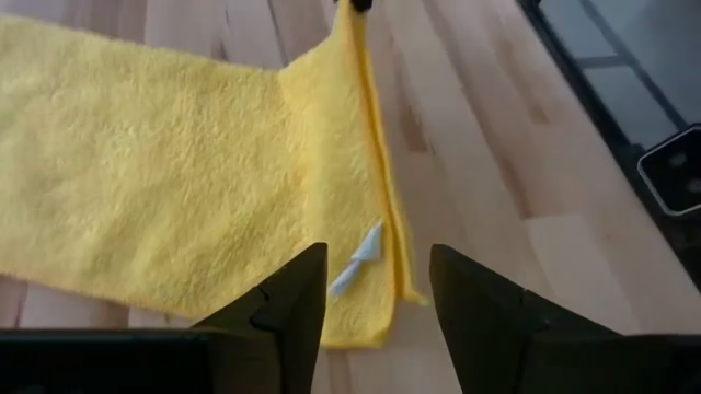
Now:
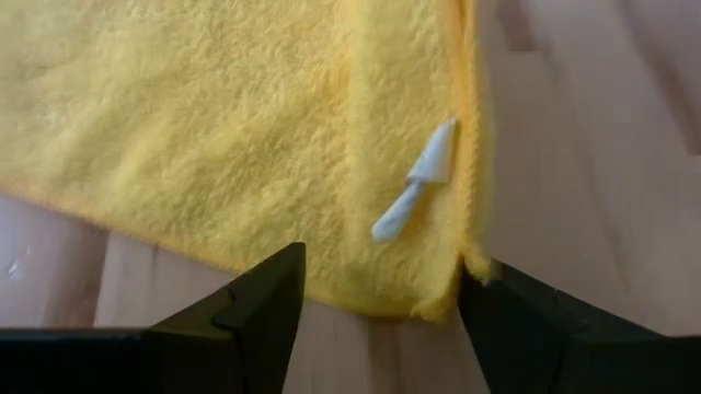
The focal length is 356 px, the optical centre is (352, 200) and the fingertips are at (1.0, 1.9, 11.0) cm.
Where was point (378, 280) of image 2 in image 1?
[330, 324]
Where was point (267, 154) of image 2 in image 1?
[248, 240]
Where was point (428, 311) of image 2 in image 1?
[372, 340]
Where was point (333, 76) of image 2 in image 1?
[290, 178]
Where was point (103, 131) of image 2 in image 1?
[120, 231]
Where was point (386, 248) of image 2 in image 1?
[336, 303]
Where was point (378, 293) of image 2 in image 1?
[330, 333]
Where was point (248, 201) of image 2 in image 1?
[237, 276]
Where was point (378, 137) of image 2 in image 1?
[329, 230]
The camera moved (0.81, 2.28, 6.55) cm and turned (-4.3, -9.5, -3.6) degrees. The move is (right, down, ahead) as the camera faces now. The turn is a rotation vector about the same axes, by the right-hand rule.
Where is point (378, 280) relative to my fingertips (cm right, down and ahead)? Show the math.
Same point in image 1: (330, 324)
Lens distortion: small, but the shift is too small to rely on once the turn is undone
Depth by eye ≈ 11.2 cm
Right of the camera = (x - centre x) * depth / focal length = (378 - 352) * 11.2 / 356 = 0.8 cm
Down from the camera = (y - centre y) * depth / focal length = (280 - 200) * 11.2 / 356 = 2.5 cm
From the fingertips = (right, down, depth) - fingertips = (0.8, 2.5, 11.2) - (1.0, 1.9, 11.0) = (-0.2, 0.6, 0.2) cm
Between the fingers? yes
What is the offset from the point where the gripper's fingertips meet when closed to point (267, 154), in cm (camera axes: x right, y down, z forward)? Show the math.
Same point in image 1: (248, 240)
Lens distortion: small
Corrected for the turn = (248, 240) rotated by (4.3, 9.5, 3.6) degrees = (309, 208)
Shift in y = 208 - 154 = 54 px
Pixels from centre = 208 - 200 = 8 px
Depth = (focal length * move down - pixels from centre * move ahead) / shift = (356 * 2.28 - 8 * 6.55) / 54 = (811.68 - 52.4) / 54 = 759.28 / 54 = 14.1 cm
Right of the camera = (x - centre x) * depth / focal length = (267 - 352) * 14.1 / 356 = -3.4 cm
Down from the camera = (y - centre y) * depth / focal length = (154 - 200) * 14.1 / 356 = -1.8 cm
From the fingertips = (right, down, depth) - fingertips = (-3.4, -1.8, 14.1) - (1.0, 1.9, 11.0) = (-4.4, -3.7, 3.1) cm
Between the fingers? no
